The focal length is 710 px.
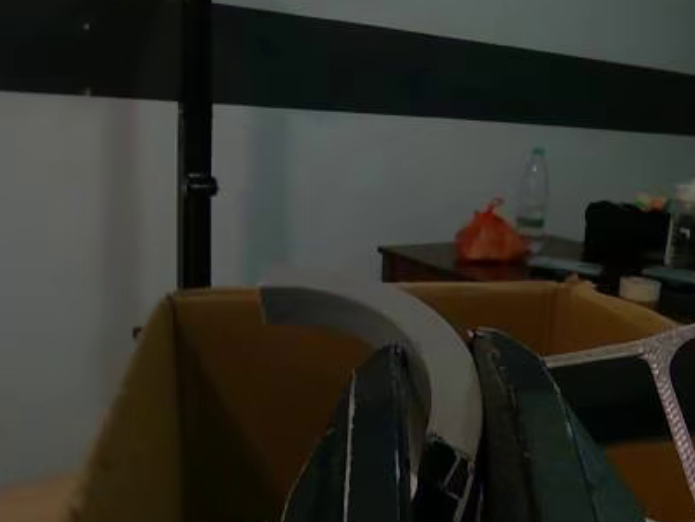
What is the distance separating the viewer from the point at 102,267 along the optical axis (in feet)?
3.18

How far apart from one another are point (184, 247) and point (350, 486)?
2.476 ft

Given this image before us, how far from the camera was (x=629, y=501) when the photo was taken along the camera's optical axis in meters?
0.07

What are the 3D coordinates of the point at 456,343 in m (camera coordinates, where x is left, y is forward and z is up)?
(-0.016, 0.101, -0.012)

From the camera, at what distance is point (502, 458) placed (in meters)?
0.08

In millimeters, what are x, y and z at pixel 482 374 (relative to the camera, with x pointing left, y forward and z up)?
(-18, 92, -15)

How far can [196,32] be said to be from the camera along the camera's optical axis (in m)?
0.80

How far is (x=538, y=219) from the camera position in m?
1.33

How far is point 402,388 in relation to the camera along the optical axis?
8.6 centimetres

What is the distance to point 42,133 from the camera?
2.990ft

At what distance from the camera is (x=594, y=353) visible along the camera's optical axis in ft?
0.52

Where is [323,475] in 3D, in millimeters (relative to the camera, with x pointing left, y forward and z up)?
(2, 76, -23)

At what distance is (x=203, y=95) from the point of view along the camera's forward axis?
2.656 feet
